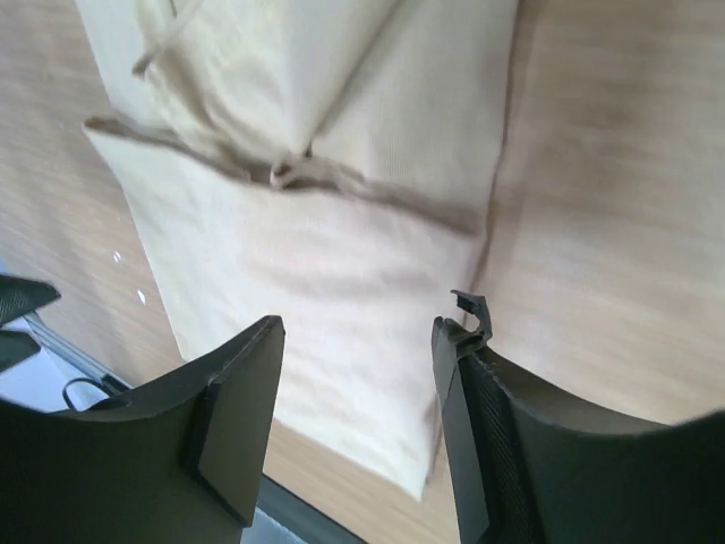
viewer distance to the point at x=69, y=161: 327mm
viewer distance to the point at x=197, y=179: 224mm
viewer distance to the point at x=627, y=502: 47mm
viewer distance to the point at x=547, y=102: 134mm
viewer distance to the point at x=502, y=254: 172mm
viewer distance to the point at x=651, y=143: 125mm
